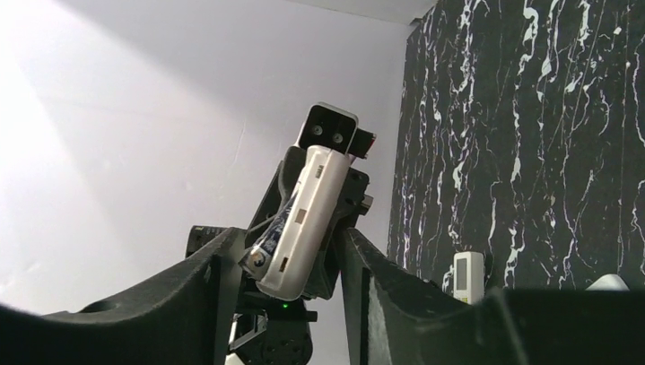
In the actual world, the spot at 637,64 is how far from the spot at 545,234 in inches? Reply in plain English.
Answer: It comes to 6.3 in.
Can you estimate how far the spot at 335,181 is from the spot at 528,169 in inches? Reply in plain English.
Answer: Around 14.1 in.
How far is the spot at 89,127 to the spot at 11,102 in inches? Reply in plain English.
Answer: Just about 5.8 in.
